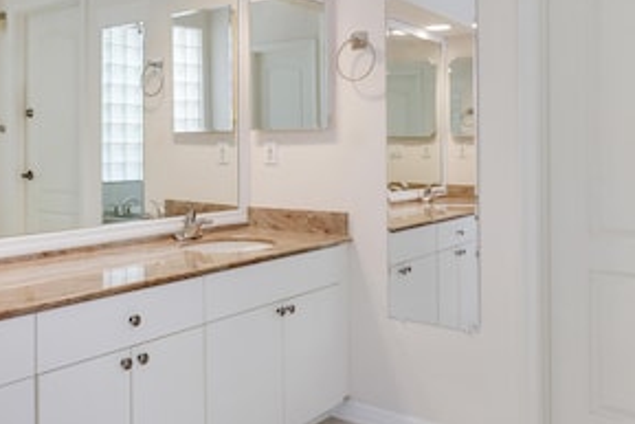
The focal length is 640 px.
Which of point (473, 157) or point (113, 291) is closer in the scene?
point (113, 291)

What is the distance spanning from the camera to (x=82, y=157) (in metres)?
2.42

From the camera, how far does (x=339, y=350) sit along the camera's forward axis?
9.61ft

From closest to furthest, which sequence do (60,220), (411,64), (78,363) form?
(78,363) → (60,220) → (411,64)

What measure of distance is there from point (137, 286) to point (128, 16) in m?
1.30

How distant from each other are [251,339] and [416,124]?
1115mm

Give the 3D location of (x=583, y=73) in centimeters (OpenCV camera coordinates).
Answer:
(94, -52, 251)

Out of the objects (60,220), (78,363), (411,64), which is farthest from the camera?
(411,64)

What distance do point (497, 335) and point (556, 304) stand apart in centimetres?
24

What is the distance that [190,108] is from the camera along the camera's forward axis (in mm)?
2900

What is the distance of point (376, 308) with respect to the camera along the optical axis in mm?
2922

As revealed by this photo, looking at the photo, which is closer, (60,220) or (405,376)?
(60,220)

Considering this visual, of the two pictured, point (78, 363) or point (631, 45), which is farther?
point (631, 45)

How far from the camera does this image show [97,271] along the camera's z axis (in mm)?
2029

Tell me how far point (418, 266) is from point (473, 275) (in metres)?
0.24

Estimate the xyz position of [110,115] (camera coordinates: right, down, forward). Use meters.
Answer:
(-0.87, -0.41, 2.56)

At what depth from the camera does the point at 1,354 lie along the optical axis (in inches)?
58.3

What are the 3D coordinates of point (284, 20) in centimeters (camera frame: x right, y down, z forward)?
(-17, -91, 300)

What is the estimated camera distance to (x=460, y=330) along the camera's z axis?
273cm

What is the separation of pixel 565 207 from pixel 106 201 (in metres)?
1.77

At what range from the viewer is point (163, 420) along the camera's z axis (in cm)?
199

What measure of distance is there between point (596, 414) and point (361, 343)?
2.93ft

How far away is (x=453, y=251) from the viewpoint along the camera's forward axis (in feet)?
9.00
